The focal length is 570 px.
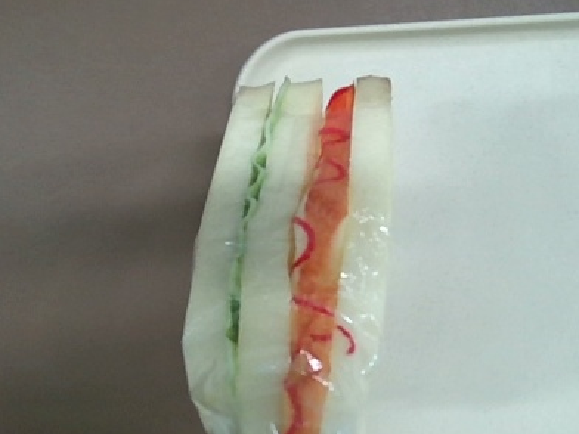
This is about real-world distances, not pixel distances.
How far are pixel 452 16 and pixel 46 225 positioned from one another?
0.743ft

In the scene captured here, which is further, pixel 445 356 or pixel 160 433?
pixel 160 433

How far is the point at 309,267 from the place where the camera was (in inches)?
5.39

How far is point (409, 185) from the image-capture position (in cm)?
27.5

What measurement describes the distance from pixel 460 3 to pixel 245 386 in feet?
0.69

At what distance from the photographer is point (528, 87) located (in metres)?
0.26

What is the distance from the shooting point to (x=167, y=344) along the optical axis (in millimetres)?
305

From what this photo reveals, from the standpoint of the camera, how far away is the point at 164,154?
290mm

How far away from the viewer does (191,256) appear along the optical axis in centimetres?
29.6

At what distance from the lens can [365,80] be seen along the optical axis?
17.0cm

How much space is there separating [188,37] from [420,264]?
6.18 inches

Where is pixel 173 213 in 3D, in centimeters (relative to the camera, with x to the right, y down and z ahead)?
(-5.8, -0.2, 29.4)

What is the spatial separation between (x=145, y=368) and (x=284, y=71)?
171 mm

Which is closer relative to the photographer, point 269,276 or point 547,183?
point 269,276

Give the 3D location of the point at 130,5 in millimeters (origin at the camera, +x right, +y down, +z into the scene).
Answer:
(-75, -101, 282)

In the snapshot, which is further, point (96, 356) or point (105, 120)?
point (96, 356)

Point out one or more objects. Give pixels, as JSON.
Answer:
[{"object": "clear-wrapped sandwich", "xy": [291, 294]}]

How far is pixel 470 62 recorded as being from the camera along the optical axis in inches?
10.38
